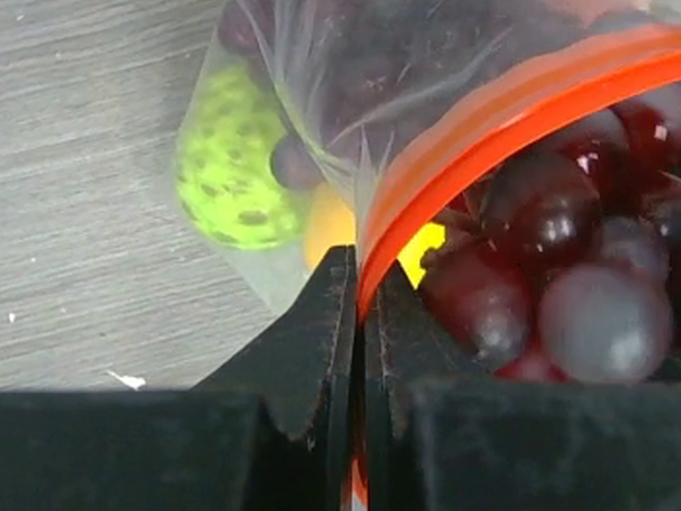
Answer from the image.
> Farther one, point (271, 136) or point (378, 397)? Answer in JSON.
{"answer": "point (271, 136)"}
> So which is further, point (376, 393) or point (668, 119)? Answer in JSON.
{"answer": "point (668, 119)"}
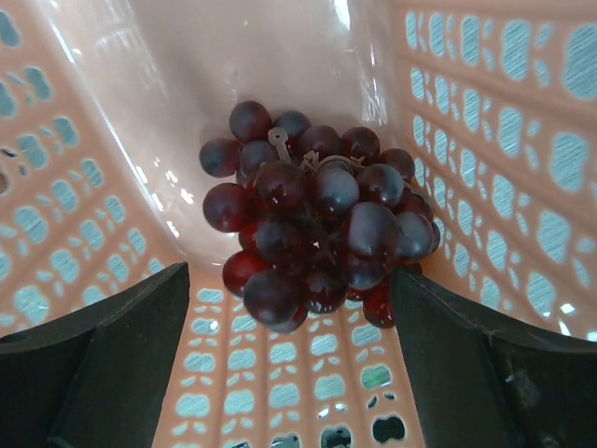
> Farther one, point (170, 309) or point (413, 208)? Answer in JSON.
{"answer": "point (413, 208)"}
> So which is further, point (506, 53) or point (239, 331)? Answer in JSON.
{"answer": "point (239, 331)"}
